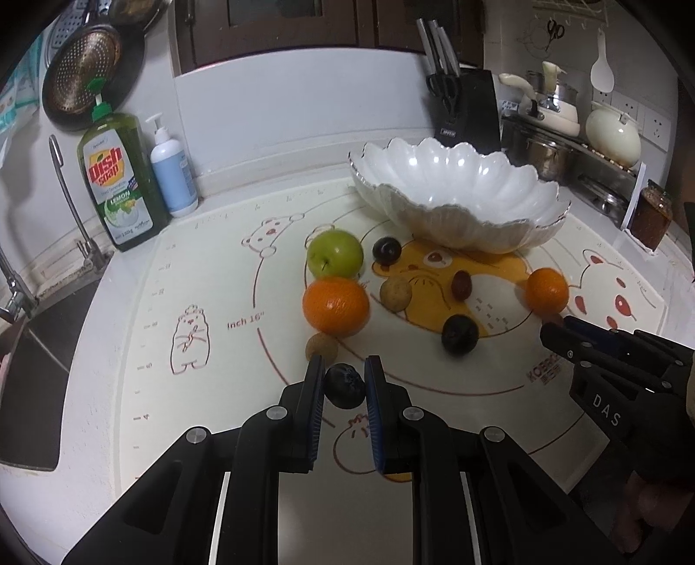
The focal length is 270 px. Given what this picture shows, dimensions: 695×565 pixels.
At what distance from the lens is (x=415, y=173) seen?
378 mm

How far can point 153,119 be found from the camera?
0.852ft

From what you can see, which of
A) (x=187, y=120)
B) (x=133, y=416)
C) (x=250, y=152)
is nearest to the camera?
(x=133, y=416)

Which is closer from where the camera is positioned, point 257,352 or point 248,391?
point 248,391

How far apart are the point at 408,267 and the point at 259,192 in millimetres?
301

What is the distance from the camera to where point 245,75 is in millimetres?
322

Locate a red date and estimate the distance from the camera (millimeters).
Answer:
[461,285], 210 millimeters

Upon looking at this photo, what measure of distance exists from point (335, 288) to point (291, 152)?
38.9 cm

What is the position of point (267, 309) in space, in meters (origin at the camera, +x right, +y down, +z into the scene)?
(-0.066, 0.012, 0.224)

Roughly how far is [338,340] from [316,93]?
45.8 centimetres

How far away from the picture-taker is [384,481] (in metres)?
0.124

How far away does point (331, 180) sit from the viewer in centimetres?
42.9

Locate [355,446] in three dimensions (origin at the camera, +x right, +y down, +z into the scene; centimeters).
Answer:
(0.7, 9.0, 14.1)

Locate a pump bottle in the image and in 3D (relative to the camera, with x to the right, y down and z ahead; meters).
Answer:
(172,172), at (-0.274, -0.196, 0.327)

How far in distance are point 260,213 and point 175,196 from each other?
168 millimetres

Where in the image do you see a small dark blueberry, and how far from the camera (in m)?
[345,386], 0.108 m

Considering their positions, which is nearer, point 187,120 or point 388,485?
point 388,485

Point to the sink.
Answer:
(26, 370)

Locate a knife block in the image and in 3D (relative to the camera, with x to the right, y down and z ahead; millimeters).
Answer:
(467, 109), at (241, -363, 387)

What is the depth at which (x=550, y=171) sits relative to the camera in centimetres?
44.7

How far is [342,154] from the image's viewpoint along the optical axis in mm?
485

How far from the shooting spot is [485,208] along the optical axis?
32.9cm

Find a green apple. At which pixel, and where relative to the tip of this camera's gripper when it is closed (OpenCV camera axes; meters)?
(335, 254), offset (-0.007, -0.067, 0.080)
